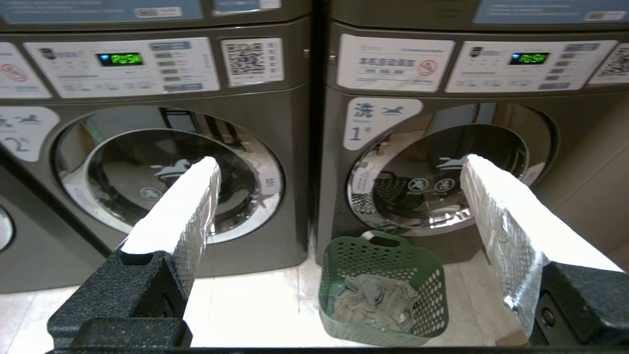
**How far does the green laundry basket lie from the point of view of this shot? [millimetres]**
1115 mm

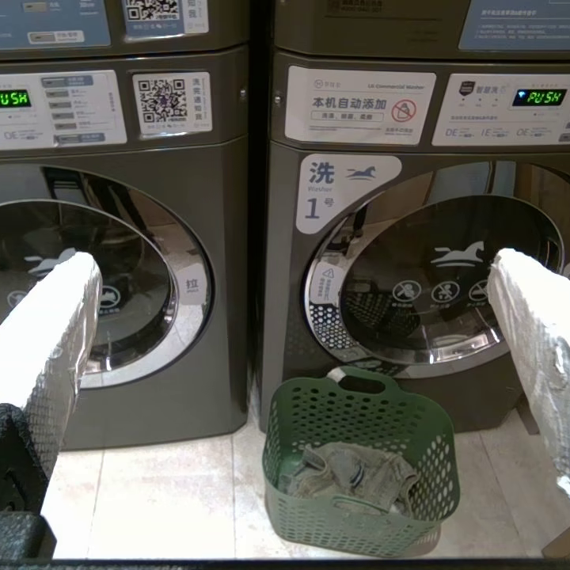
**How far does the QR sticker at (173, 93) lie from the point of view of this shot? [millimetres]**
699 mm

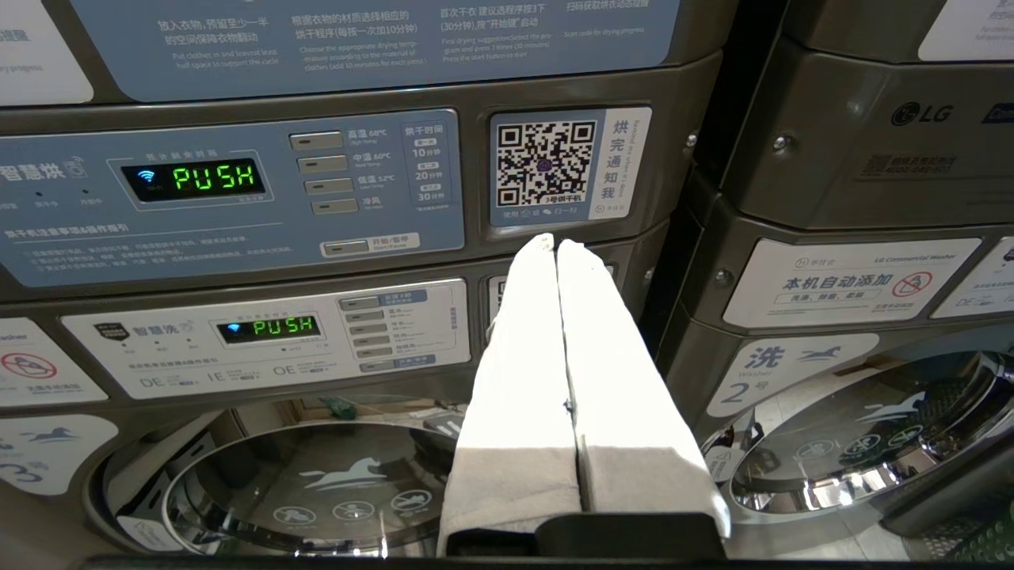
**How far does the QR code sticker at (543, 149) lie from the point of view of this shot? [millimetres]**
327 mm

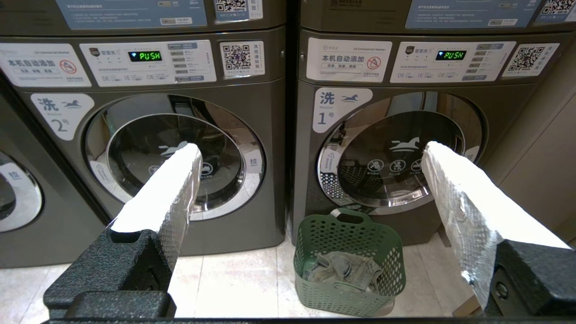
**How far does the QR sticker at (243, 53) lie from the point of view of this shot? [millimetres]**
699 mm

